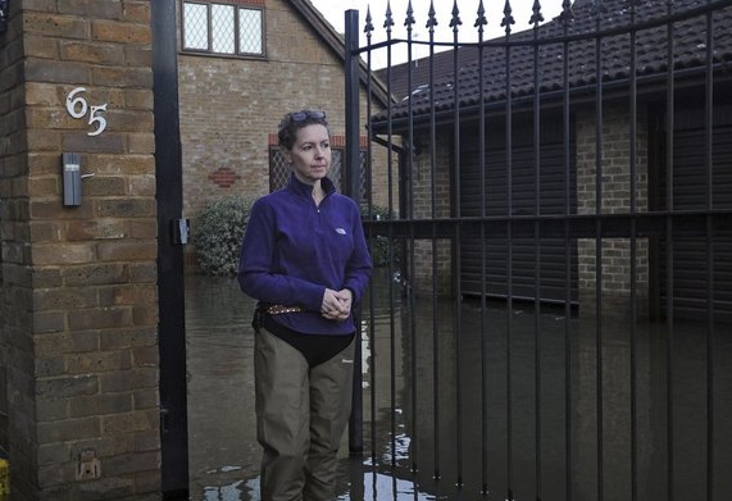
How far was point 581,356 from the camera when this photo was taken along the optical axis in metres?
8.32

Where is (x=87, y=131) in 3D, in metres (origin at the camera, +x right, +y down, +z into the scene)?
(-1.21, -0.52, 4.08)

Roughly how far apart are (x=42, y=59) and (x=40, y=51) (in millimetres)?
33

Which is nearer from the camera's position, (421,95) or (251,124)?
(421,95)

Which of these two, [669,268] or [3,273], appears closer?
[669,268]

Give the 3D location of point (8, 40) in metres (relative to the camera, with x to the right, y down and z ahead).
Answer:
(-1.58, -0.93, 4.14)

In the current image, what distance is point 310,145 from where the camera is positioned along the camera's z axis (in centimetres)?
395

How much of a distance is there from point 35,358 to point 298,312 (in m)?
1.14

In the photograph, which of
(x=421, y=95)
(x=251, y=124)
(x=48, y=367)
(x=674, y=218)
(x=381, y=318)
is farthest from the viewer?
(x=251, y=124)

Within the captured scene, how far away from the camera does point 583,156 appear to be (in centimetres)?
1173

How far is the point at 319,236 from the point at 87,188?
104 cm

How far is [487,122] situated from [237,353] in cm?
499

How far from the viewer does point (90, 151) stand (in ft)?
13.4

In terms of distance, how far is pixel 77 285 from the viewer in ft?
13.3

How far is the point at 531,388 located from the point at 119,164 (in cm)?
398

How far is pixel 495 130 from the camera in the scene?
12.8m

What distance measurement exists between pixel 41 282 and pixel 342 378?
4.43ft

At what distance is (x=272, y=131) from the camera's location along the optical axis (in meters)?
21.3

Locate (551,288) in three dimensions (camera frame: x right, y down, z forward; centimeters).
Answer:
(236, 49, 1225)

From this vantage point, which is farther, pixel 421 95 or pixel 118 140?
pixel 421 95

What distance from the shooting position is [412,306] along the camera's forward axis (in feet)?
15.0

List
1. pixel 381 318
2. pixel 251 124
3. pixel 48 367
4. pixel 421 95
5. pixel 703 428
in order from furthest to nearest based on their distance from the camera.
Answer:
pixel 251 124, pixel 421 95, pixel 381 318, pixel 703 428, pixel 48 367

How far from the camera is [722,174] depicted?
10.3m
